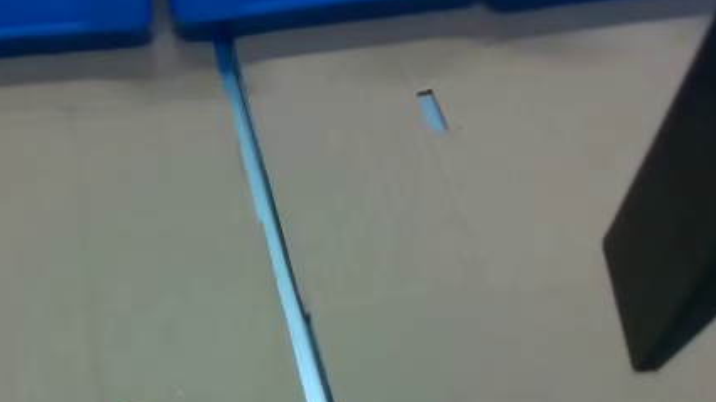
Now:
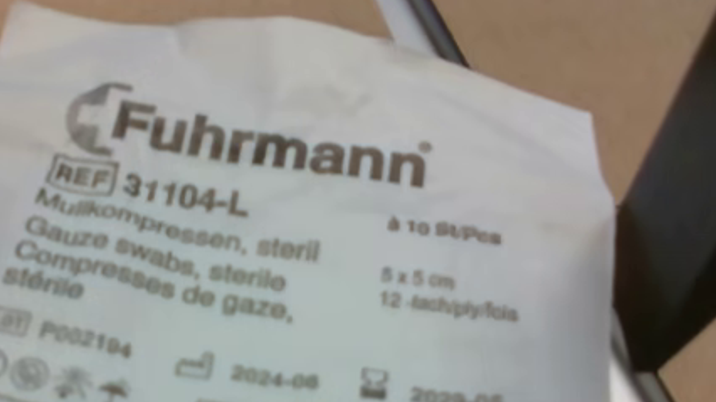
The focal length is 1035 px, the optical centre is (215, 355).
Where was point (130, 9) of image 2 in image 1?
[162, 360]
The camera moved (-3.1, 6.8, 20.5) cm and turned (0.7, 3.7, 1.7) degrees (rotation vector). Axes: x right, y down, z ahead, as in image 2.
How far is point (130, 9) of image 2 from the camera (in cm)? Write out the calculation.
In image 1: (162, 360)
Lens distortion: small
Corrected for the turn = (162, 360) rotated by (-0.7, -3.7, -1.7) degrees = (95, 375)
Shift in y = 375 - 9 = 366 px
Pixels from centre = 375 - 355 = 20 px
Depth = (focal length * move down - pixels from centre * move ahead) / shift = (1035 * 6.8 - 20 * 20.5) / 366 = (7038 - 410) / 366 = 6628 / 366 = 18.1 cm
